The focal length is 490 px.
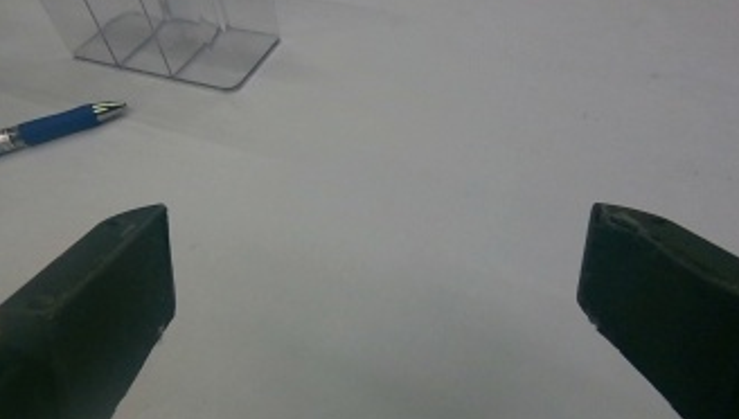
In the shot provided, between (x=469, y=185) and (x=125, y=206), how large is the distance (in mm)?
155

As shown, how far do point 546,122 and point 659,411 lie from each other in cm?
13.2

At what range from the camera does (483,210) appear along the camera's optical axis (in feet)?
0.69

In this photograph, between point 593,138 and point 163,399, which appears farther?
point 593,138

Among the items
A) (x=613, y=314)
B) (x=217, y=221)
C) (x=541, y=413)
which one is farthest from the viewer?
(x=217, y=221)

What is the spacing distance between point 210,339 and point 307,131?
0.11 m

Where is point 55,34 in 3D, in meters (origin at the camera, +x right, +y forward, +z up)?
(-0.214, 0.313, 0.119)

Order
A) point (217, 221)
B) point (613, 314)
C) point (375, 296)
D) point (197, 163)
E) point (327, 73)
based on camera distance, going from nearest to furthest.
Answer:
point (613, 314), point (375, 296), point (217, 221), point (197, 163), point (327, 73)

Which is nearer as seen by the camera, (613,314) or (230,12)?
(613,314)

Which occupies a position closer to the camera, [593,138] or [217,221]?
[217,221]

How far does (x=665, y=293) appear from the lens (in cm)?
7.9

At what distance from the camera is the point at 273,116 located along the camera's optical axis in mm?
251

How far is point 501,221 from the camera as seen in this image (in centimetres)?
20.5

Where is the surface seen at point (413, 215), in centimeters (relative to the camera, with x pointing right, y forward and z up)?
(1.8, 20.8, -0.2)

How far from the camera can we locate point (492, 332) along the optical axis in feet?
0.58

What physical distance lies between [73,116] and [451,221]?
0.20m

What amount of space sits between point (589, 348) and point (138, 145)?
219 mm

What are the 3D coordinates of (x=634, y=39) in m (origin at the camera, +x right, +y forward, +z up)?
(0.146, 0.280, 0.094)

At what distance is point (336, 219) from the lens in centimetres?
20.8

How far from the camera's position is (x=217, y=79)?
0.27 m

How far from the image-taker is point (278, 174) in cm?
22.5

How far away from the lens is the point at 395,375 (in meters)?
0.17

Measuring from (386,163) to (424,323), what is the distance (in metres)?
0.08
